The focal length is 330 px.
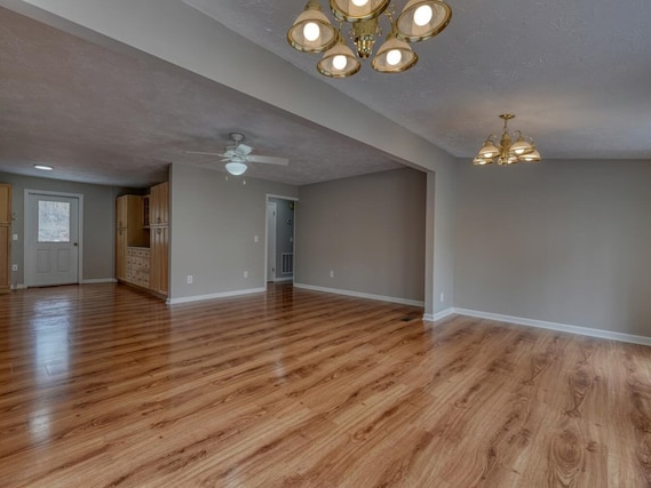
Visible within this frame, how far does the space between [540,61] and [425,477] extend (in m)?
2.53

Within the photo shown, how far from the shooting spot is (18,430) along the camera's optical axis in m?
1.85

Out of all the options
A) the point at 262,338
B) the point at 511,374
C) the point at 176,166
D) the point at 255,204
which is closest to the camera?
the point at 511,374

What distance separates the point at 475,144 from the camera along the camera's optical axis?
4.24 meters

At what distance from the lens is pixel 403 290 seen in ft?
18.9

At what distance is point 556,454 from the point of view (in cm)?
190

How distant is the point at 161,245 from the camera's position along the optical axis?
574cm

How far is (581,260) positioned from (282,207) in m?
6.24

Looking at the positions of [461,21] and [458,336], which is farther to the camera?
[458,336]

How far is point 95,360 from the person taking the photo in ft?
9.48

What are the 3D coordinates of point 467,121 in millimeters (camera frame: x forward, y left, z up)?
(3382, -1421, 1233)

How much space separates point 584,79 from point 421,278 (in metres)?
3.64

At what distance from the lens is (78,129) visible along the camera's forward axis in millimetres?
3573

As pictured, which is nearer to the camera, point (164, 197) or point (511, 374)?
point (511, 374)

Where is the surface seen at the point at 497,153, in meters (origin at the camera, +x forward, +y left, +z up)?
(3.22, -1.63, 0.86)

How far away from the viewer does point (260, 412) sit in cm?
218

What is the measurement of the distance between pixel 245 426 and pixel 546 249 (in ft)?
14.3

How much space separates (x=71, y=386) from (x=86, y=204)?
653 cm

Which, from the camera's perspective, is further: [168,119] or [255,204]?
[255,204]

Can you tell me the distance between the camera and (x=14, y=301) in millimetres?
5299

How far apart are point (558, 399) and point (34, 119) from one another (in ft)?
17.9

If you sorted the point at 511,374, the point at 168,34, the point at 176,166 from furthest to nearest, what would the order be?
the point at 176,166 > the point at 511,374 > the point at 168,34

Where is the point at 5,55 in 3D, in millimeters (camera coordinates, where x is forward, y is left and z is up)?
(2133, 2190, 1288)
